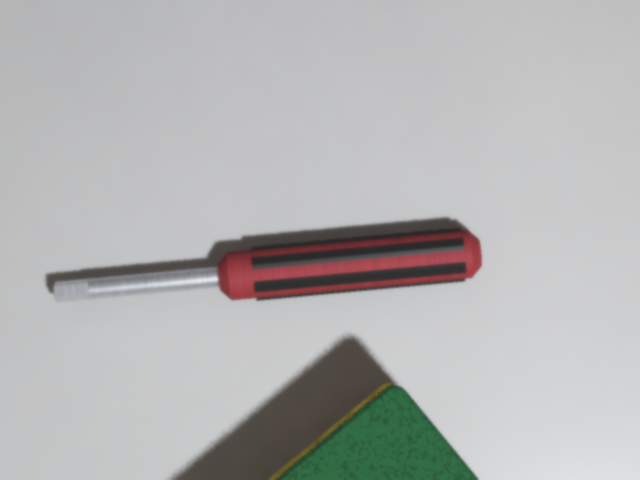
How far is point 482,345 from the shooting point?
0.431m

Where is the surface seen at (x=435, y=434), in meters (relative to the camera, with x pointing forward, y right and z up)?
(0.392, 0.030, -0.051)

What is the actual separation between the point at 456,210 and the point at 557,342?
0.048 m

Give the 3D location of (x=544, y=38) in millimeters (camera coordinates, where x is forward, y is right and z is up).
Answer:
(439, 66, 59)

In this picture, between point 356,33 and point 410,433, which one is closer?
point 410,433

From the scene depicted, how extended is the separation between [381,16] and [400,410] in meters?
0.120

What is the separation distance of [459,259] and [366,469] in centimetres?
6.7

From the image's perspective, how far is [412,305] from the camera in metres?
0.432

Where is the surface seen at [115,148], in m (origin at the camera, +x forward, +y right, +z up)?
(0.436, -0.060, 0.027)

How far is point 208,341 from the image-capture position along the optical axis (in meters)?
0.432

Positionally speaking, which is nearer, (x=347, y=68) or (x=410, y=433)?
(x=410, y=433)

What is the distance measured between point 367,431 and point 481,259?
0.063 meters

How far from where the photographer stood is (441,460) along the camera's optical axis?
391mm

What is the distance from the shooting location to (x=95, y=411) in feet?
1.411

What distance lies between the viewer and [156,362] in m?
0.431

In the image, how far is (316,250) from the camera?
421 millimetres

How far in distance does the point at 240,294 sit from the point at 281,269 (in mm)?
14

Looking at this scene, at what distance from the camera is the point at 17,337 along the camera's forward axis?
432 millimetres

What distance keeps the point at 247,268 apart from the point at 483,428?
8.2 centimetres

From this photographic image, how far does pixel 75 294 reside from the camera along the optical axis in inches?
16.64
